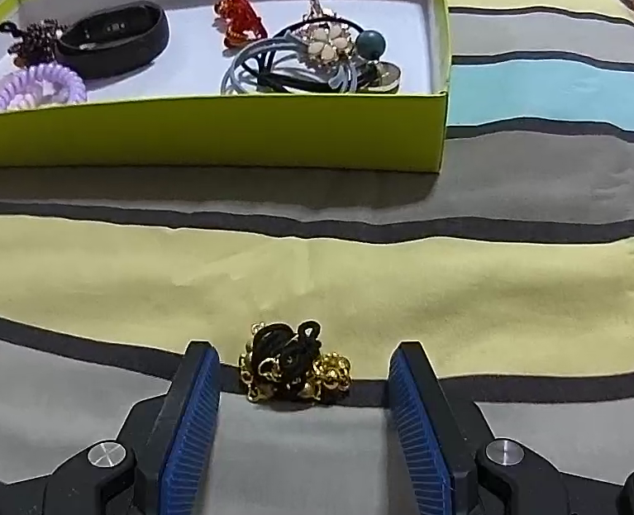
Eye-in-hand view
Work out which of point (134, 259) and point (507, 369) is closer to the camera. -> Point (507, 369).
Tell me the distance from the viewpoint to point (242, 78). -> 211 mm.
What is the range offset of point (313, 136) behind point (179, 406)? -> 68 mm.
Estimate the camera's range to point (78, 430). -> 124 mm.
Depth reading at point (159, 209)? -> 170 mm.
